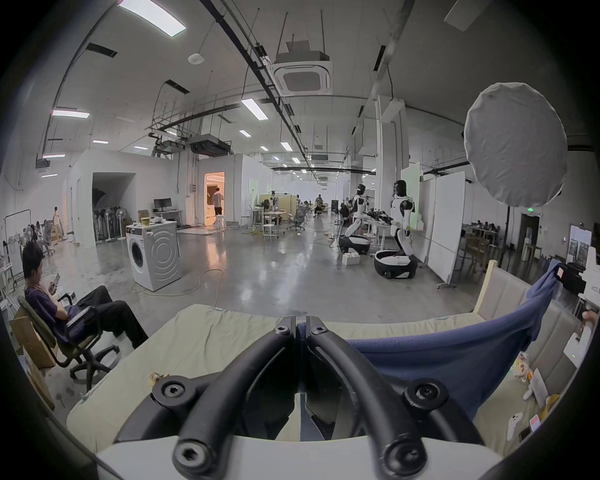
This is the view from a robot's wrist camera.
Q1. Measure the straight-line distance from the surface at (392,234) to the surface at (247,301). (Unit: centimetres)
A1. The straight-line distance between the surface at (392,234) and the surface at (247,301) is 238.6 centimetres.

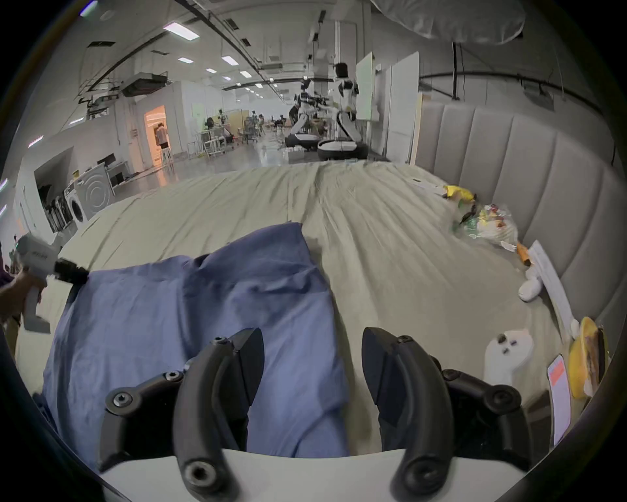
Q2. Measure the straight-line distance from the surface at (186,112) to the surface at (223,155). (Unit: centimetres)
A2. The straight-line distance between the surface at (186,112) and the surface at (223,155) is 292.5 centimetres.

